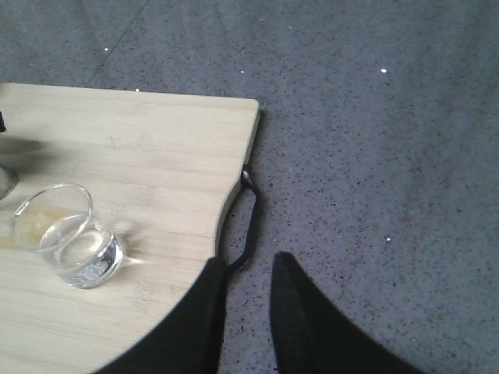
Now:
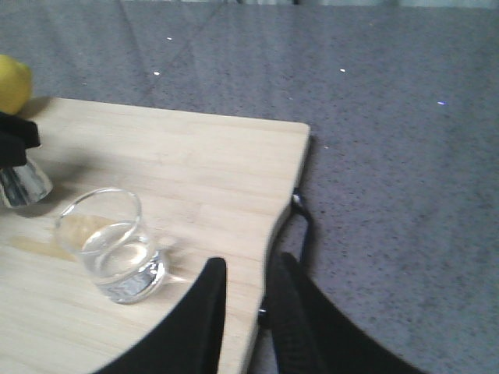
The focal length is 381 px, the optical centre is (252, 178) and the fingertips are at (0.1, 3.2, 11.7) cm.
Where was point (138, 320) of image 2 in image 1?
[100, 302]
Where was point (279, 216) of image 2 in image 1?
[229, 194]
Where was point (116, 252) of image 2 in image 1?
[74, 242]
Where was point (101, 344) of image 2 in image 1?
[68, 327]
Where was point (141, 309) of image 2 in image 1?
[102, 292]
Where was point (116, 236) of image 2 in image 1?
[71, 228]
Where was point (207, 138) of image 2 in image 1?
[159, 119]
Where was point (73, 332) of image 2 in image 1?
[41, 319]
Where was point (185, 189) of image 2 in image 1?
[139, 173]
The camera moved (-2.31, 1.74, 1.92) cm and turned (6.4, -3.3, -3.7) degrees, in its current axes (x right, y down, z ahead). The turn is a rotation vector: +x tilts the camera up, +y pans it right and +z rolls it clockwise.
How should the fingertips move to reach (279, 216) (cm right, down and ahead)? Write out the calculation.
In image 1: (229, 194)
Lens distortion: small
With the camera's turn undone = (229, 194) rotated by (-6.4, 3.3, 3.7) degrees = (248, 236)
Parallax in x = 248 − 279 = -31 px
Pixels from centre = 248 − 252 = -4 px
Depth = (focal length × move right − pixels from centre × move ahead) ÷ parallax = (381 × (-2.31) − (-4) × 1.92) ÷ (-31) = (-880.11 − (-7.68)) ÷ (-31) = -872.43 ÷ (-31) = 28.1 cm
Right of the camera = (x − centre x) × depth ÷ focal length = (279 − 252) × 28.1 ÷ 381 = 2.0 cm
Down from the camera = (y − centre y) × depth ÷ focal length = (216 − 178) × 28.1 ÷ 381 = 2.8 cm
Offset = (right, down, depth) − fingertips = (2.0, 2.8, 28.1) − (0.1, 3.2, 11.7) = (1.9, -0.4, 16.4) cm
Between the fingers? no
